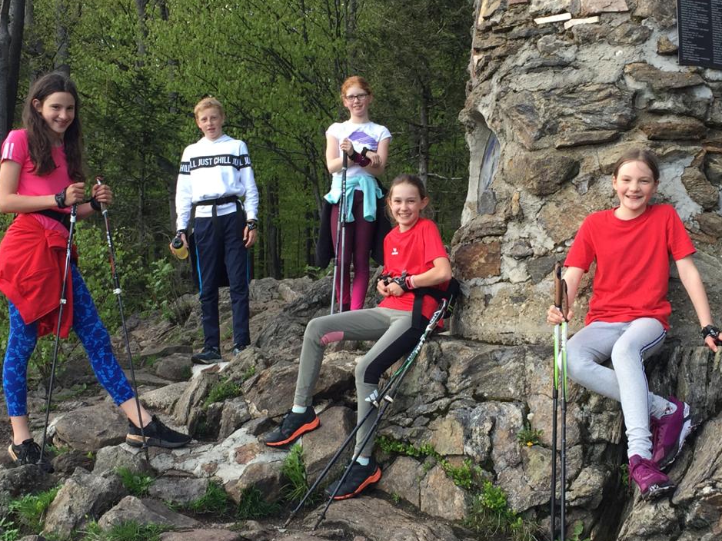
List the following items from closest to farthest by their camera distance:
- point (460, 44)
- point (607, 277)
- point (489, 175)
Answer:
point (607, 277), point (489, 175), point (460, 44)

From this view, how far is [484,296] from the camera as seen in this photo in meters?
5.05

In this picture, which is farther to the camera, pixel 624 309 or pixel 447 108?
pixel 447 108

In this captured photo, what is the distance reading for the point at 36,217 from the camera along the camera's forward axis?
465cm

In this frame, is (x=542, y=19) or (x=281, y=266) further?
(x=281, y=266)

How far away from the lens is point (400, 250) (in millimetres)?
4916

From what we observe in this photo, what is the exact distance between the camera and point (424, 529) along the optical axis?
3910 mm

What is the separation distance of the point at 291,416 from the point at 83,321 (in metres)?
1.47

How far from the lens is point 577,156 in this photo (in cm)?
479

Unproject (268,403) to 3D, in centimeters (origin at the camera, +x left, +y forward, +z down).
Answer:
(62, 506, 90)

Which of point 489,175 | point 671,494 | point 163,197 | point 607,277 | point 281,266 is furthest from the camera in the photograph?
point 281,266

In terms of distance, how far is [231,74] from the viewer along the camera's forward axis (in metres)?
17.0

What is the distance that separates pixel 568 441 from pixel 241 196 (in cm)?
346

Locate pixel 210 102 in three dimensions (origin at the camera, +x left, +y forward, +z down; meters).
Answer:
(1.24, 6.20, -1.39)

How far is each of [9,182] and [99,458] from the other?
70.4 inches

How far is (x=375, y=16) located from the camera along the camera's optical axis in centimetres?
1370

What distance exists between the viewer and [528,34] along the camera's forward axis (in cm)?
502

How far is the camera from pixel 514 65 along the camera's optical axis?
5077 mm

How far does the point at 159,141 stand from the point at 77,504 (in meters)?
10.6

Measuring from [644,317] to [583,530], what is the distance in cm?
118

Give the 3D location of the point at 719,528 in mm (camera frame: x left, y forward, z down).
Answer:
(-1599, 3349, 1151)

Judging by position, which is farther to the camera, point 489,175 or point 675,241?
point 489,175

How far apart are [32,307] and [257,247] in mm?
22004
